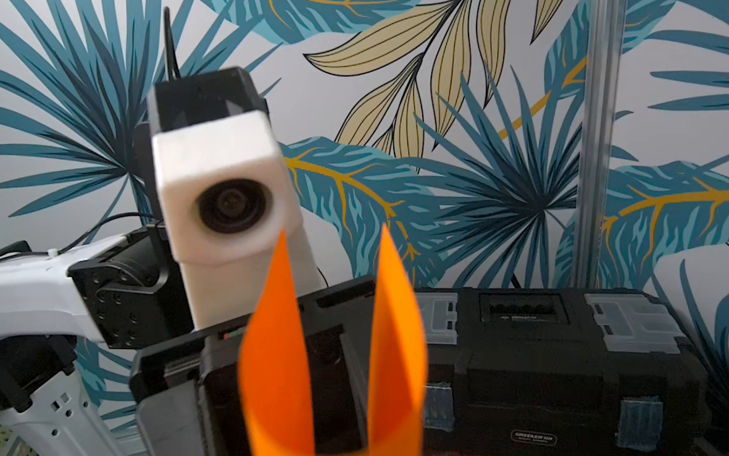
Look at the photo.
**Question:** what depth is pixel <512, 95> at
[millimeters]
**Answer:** About 705 mm.

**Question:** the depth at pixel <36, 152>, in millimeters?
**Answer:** Roughly 582 mm from the viewpoint.

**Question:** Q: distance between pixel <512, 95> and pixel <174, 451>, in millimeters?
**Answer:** My estimate is 711 mm.

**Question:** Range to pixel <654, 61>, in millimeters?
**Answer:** It's 637 mm away.

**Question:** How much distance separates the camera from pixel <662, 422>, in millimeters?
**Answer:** It's roughly 541 mm from the lens.

